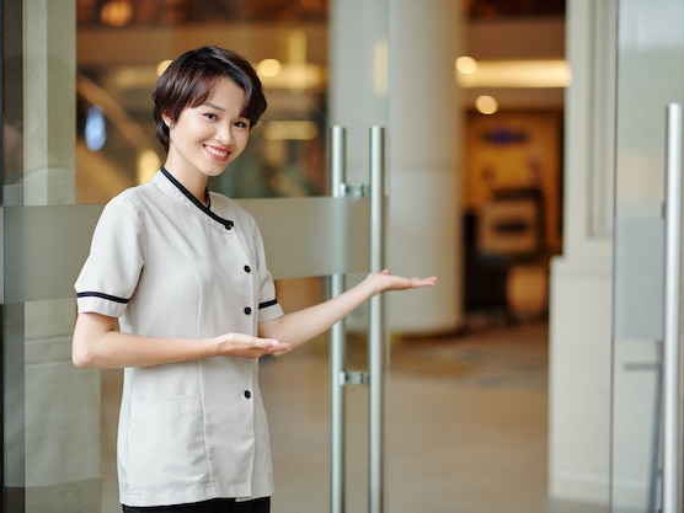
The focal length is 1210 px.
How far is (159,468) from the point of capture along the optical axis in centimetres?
225

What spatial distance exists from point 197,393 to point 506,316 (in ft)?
36.3

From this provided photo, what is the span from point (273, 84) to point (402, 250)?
8.09m

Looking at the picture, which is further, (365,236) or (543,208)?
(543,208)

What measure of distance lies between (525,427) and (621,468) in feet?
13.0

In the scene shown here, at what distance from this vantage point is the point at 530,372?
949cm

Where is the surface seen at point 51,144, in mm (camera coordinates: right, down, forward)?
(-706, -272, 2929)

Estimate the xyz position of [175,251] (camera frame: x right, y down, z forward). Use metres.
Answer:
(-0.31, -0.01, 2.23)

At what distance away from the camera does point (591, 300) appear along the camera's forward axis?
5.74 metres

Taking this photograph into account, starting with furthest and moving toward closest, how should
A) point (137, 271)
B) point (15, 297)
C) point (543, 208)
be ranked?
point (543, 208) → point (15, 297) → point (137, 271)

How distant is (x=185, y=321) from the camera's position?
2.25m

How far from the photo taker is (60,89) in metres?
2.95

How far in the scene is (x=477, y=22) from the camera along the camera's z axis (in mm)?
15042

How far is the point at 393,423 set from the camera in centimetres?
728

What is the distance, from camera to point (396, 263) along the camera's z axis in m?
11.6

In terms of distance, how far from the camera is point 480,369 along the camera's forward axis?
31.6 feet

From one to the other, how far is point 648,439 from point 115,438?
4.50 feet

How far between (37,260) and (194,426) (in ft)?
2.41

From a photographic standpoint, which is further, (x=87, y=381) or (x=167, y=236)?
(x=87, y=381)

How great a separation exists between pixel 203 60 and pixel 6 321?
0.93 metres

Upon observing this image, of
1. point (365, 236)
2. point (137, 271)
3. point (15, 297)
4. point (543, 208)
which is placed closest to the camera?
point (137, 271)

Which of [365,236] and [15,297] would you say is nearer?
[15,297]

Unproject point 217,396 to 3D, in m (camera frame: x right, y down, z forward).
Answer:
(-0.24, 0.27, 2.29)
